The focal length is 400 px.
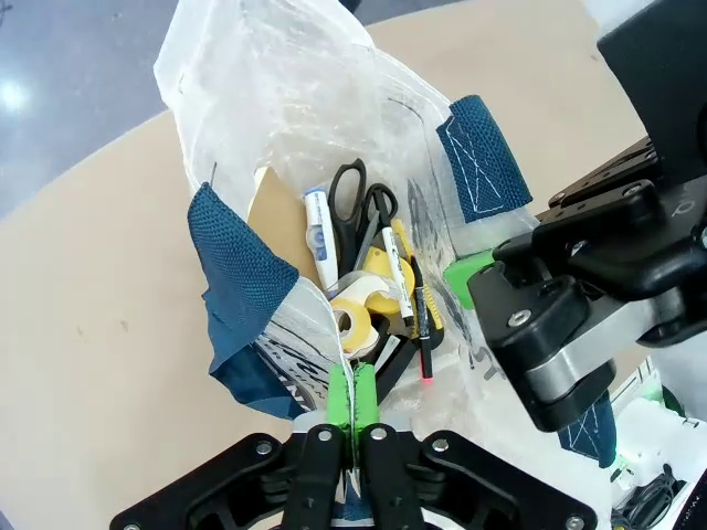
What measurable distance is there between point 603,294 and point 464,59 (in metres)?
0.460

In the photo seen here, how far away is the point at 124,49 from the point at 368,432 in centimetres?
162.9

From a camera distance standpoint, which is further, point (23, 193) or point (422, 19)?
point (23, 193)

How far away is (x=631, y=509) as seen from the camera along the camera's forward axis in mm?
608

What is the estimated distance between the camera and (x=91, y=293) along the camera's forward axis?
0.369m

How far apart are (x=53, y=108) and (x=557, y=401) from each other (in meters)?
1.703

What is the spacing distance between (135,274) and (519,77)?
1.710 feet

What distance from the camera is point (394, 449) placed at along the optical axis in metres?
0.095

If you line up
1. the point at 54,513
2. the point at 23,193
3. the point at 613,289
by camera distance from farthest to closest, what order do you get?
the point at 23,193, the point at 54,513, the point at 613,289

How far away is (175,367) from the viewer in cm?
38.4

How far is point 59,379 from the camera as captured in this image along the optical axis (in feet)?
1.175

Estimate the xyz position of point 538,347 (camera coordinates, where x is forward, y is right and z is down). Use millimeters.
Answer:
(72, 36, 15)

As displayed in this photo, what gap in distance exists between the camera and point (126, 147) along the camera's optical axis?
1.243 feet

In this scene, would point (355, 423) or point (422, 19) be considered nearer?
point (355, 423)

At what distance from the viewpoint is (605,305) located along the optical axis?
0.071 metres

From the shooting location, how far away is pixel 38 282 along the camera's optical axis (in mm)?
357

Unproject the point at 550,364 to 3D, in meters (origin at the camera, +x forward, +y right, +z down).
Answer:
(0.071, 0.039, 0.019)

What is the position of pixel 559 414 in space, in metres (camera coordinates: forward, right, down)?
(0.072, 0.043, 0.030)

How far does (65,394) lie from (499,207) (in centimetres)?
47.0

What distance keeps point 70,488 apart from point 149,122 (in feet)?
1.485

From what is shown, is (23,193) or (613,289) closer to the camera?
(613,289)

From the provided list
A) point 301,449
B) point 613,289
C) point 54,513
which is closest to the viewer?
point 613,289

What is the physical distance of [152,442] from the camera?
376 mm
